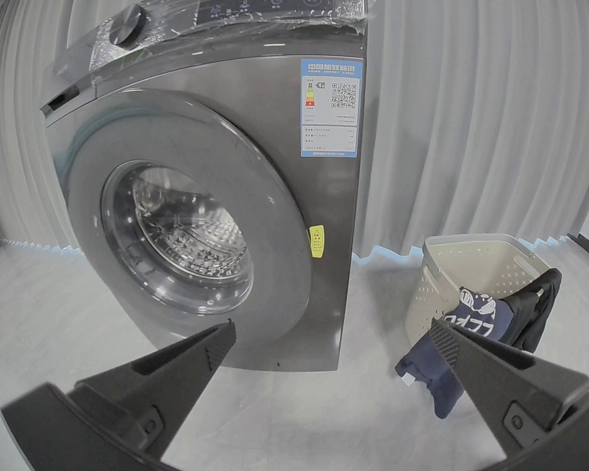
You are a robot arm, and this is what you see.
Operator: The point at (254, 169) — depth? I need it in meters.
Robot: Its depth is about 0.216 m.
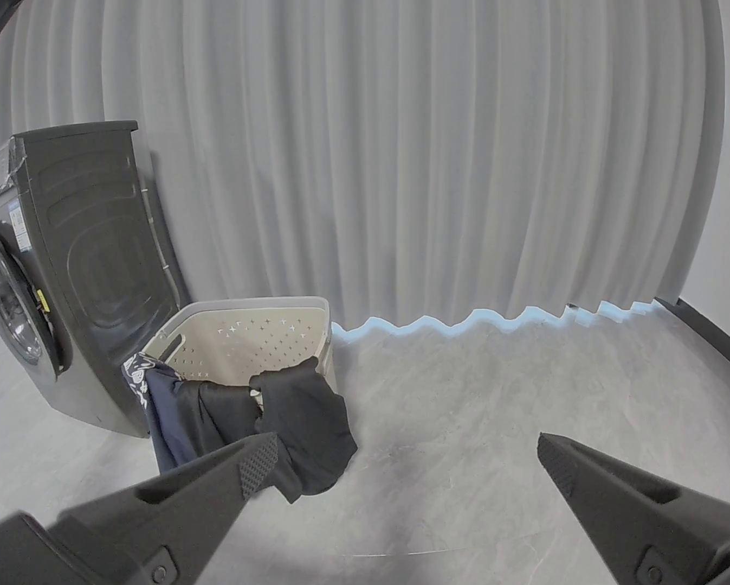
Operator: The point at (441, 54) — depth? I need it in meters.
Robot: Its depth is about 0.640 m.
